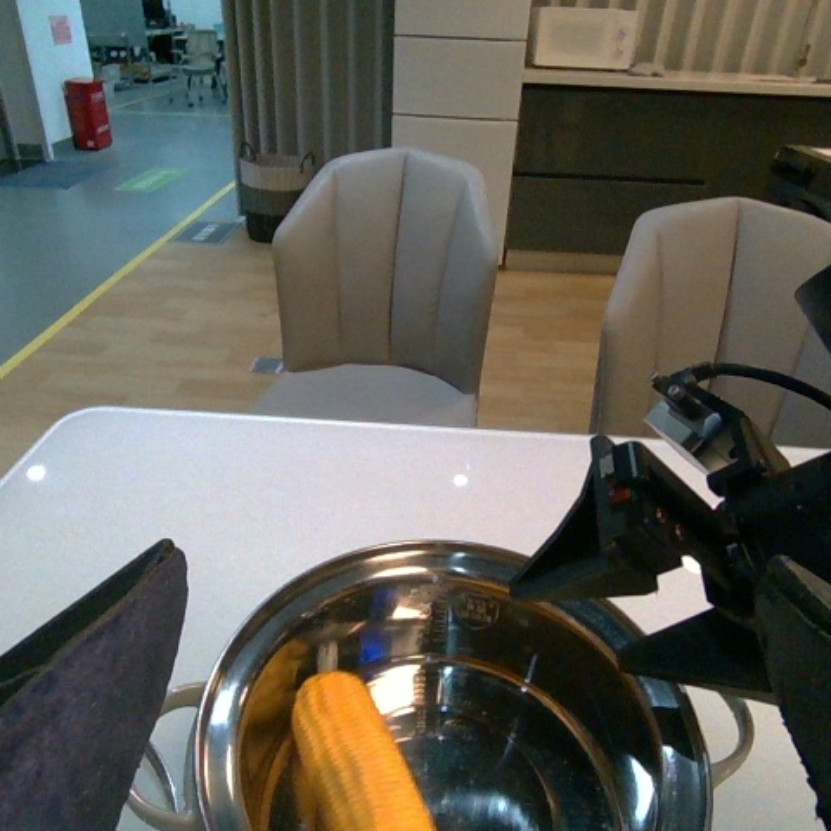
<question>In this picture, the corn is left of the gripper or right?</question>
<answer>left</answer>
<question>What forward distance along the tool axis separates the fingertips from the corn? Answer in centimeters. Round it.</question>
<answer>12</answer>
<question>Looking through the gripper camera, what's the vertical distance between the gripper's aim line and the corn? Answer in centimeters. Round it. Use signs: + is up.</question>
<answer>-23</answer>
